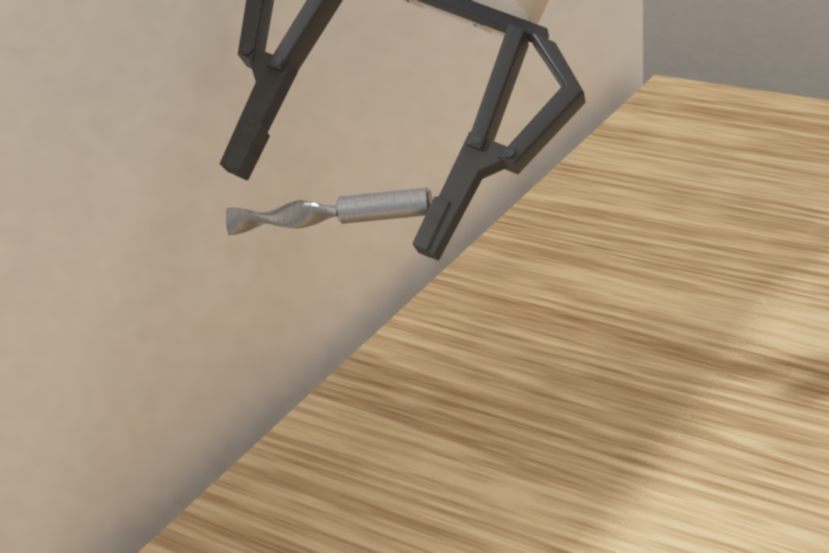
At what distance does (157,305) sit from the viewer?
64.5 cm

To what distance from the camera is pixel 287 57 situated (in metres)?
0.595

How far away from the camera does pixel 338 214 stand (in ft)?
1.893

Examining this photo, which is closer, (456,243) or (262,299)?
(262,299)

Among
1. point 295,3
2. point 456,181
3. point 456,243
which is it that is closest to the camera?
point 456,181

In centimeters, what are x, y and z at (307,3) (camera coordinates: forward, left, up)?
(59.8, 4.6, 11.7)

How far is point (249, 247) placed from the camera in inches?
27.44

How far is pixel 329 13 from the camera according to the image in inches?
23.95

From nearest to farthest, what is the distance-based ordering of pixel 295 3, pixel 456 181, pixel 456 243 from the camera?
pixel 456 181 → pixel 295 3 → pixel 456 243

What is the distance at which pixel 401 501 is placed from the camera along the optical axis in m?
0.662

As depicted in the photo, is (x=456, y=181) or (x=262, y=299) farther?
(x=262, y=299)

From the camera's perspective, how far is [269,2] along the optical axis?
613 mm

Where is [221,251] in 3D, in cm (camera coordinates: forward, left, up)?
(67.8, 9.4, 1.2)

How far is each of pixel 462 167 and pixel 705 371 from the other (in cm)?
22.8

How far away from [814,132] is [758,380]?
0.984ft

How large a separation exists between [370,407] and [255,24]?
0.733ft

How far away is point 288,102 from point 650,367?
236 mm

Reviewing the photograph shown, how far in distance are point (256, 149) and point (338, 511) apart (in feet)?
0.593

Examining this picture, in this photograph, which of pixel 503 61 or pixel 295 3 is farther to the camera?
pixel 295 3

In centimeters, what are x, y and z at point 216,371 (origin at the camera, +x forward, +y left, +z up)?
(69.5, 9.9, -4.7)

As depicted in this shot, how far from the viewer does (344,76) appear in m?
0.736

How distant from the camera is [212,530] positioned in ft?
2.152

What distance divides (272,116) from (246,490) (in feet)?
0.630
